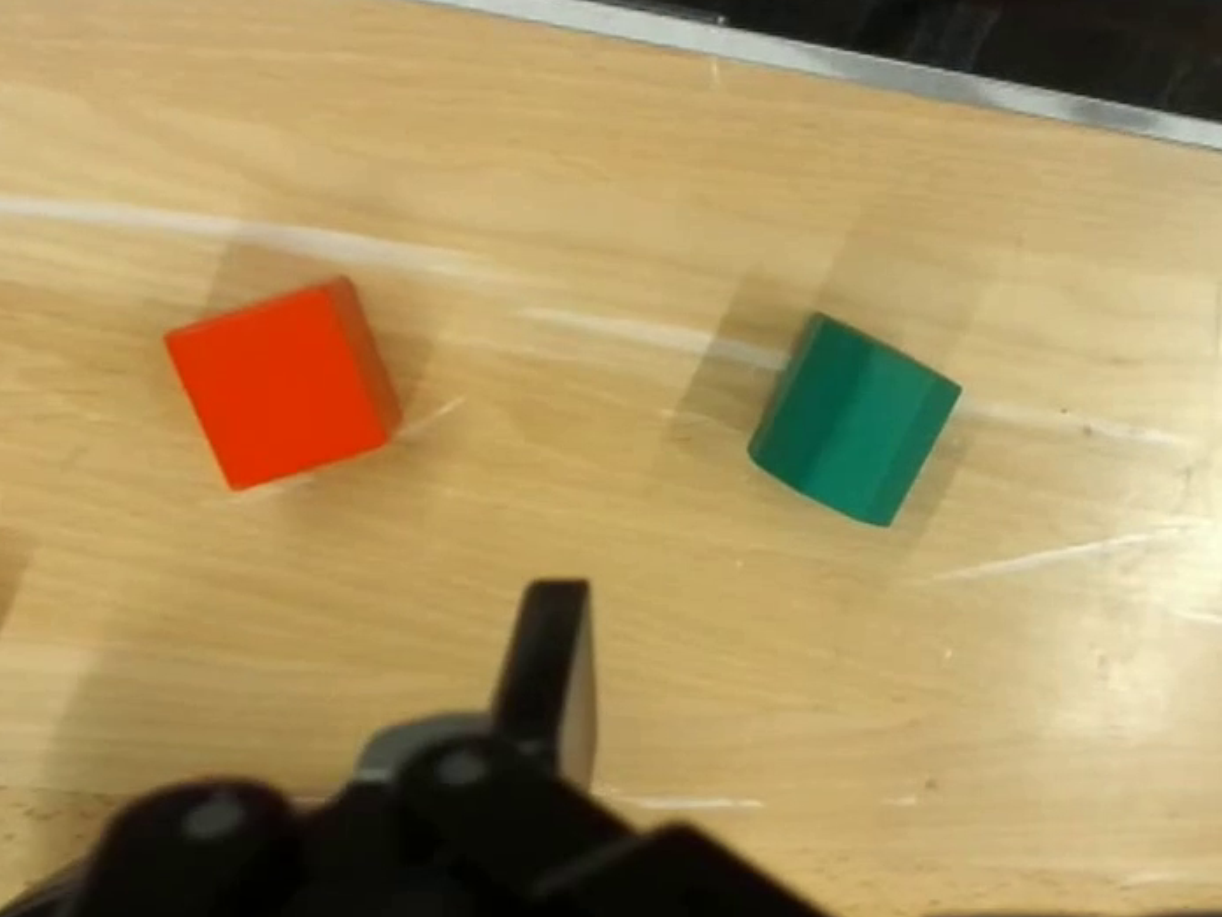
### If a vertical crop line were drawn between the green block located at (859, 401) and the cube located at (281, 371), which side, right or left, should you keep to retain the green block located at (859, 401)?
Right.

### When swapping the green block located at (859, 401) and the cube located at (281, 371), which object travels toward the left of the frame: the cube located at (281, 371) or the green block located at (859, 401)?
The green block.

